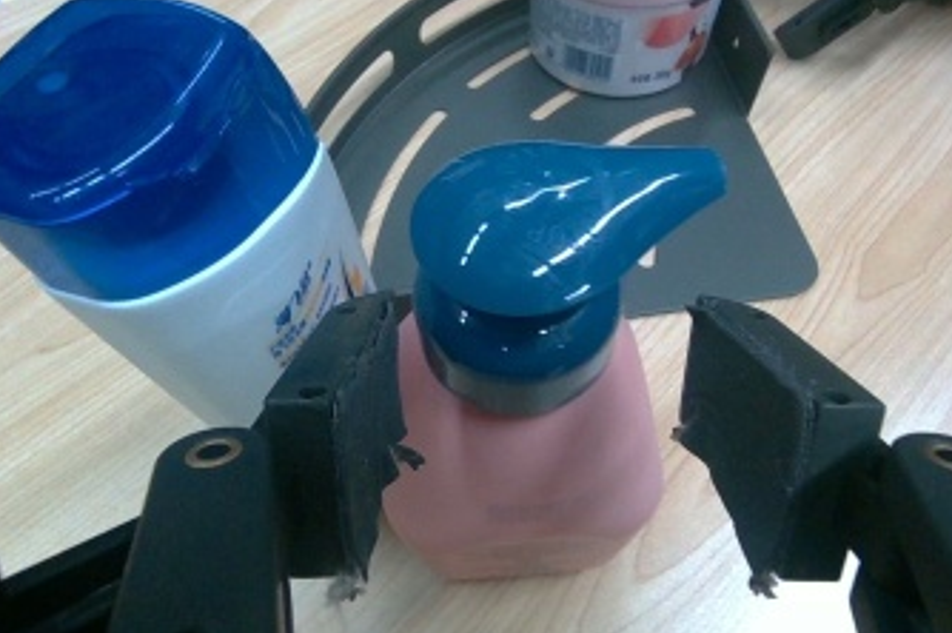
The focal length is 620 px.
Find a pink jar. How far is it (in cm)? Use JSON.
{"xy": [622, 29], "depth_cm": 27.6}
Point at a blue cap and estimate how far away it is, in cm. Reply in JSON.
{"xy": [183, 238], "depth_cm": 8.7}
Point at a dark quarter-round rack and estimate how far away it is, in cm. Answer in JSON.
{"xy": [722, 229], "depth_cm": 27.0}
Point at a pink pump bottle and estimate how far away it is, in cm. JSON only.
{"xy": [525, 457], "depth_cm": 12.2}
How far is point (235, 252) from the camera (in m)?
0.096
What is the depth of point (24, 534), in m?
0.215
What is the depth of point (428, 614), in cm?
20.0
